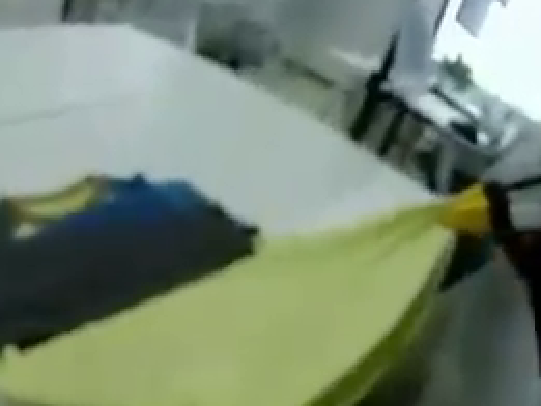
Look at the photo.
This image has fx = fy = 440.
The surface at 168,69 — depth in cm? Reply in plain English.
Approximately 104.3 cm.
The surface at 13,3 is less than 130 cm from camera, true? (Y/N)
N
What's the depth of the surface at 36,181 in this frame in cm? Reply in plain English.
The surface at 36,181 sits about 47.6 cm away.
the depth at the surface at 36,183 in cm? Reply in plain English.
Depth: 47.3 cm.
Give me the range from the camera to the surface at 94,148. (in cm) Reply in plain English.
It's about 59.1 cm away.
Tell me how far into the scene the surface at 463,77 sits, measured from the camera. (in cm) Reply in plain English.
337.0 cm, roughly.
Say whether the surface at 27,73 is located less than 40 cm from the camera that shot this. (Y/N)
N
